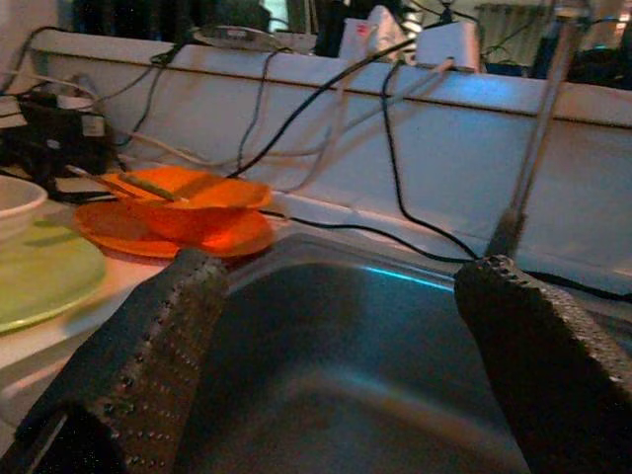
From the lens, the surface at (552, 269) is about 47.6 centimetres away.
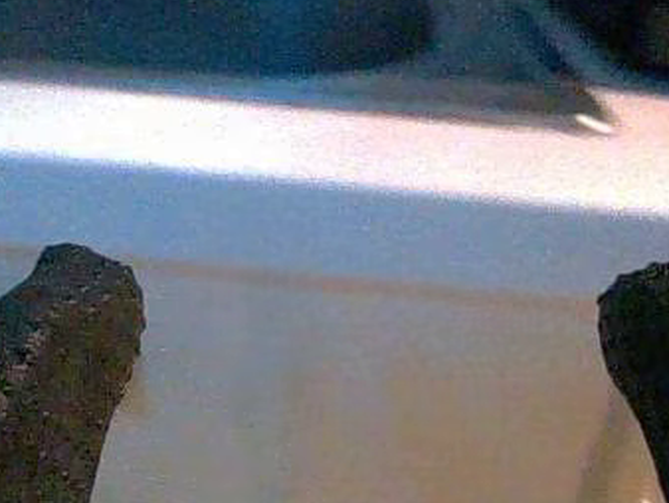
From the lens, the surface at (400, 329) is about 27.6 centimetres away.
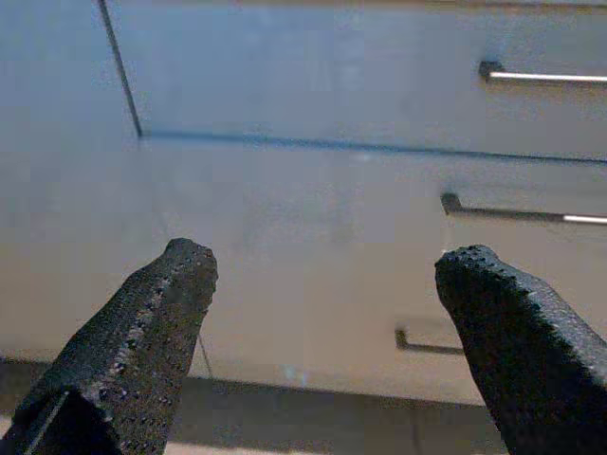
From the lens, the surface at (492, 67) is about 30.0 centimetres away.
